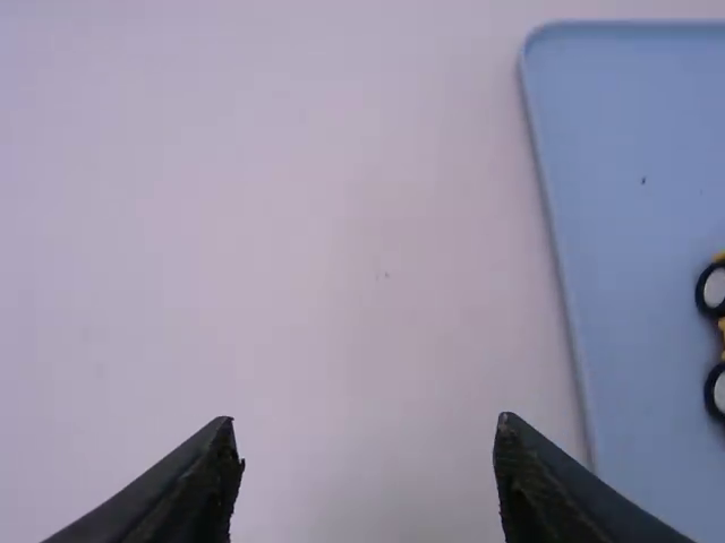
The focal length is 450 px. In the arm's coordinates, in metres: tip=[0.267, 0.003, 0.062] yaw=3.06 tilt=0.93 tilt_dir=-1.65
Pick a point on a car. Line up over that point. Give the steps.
Car: at (708, 293)
Spot straight below the gripper: (371, 472)
Error right in the picture ≈ 0.161 m
Error up in the picture ≈ 0.075 m
Picture right, in the arm's axes = (cos(yaw), sin(yaw)) = (cos(3.06), sin(3.06)) = (-0.997, 0.082)
Picture up, in the arm's axes = (-sin(yaw), cos(yaw)) = (-0.082, -0.997)
Move = error right × picture right + error up × picture up = 0.161 × (-0.997, 0.082) + 0.075 × (-0.082, -0.997) = (-0.167, -0.062) m
Target = tip + move = (0.267, 0.003) + (-0.167, -0.062) = (0.100, -0.059) m
Length of the move = √((-0.167)² + (-0.062)²) = 0.178 m
Lined up before the move (within 0.02 m)? 0.178 ≥ 0.02, so no
